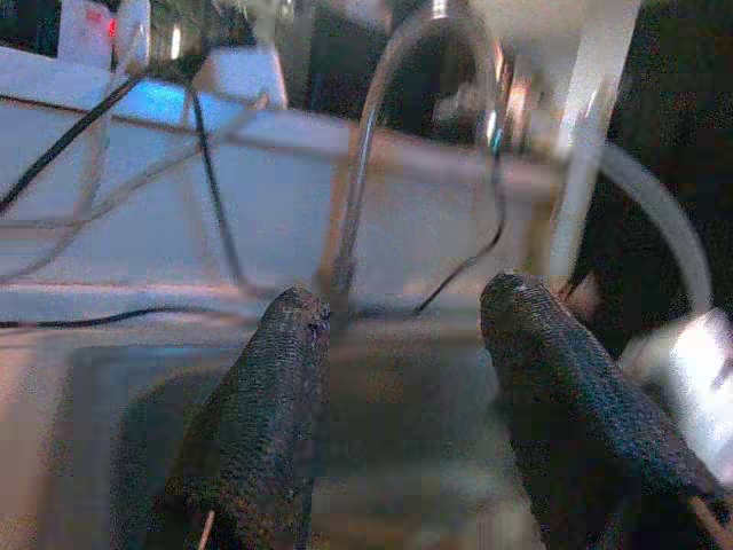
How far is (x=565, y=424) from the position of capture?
0.068m

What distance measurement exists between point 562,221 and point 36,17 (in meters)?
0.634

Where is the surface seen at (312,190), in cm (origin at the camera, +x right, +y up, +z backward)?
(-6.6, 10.1, -53.2)

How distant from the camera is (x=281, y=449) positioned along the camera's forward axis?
2.42 inches

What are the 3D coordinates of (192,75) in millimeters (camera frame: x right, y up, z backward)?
(-165, 191, -432)

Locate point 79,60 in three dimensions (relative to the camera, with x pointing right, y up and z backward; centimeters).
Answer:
(-27.2, 20.6, -43.3)

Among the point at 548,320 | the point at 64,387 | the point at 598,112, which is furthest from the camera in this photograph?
the point at 598,112

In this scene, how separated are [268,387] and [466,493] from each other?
1.902 ft

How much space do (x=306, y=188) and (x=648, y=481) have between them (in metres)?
0.500

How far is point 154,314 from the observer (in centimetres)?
48.5

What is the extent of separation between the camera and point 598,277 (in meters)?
0.586

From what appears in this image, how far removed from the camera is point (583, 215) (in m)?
0.616

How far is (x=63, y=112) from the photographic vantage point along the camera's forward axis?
393 mm

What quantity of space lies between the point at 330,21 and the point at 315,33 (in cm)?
2.6

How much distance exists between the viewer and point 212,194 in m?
0.412

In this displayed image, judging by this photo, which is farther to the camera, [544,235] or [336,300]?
[544,235]

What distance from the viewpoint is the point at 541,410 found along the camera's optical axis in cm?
7.4

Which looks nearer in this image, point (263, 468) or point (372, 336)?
point (263, 468)

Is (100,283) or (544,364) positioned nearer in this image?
(544,364)

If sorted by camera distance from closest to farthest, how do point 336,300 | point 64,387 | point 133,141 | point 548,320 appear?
1. point 548,320
2. point 64,387
3. point 133,141
4. point 336,300

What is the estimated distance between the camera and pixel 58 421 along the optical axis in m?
0.315

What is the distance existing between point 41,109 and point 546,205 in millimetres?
653

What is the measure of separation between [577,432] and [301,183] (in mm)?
488
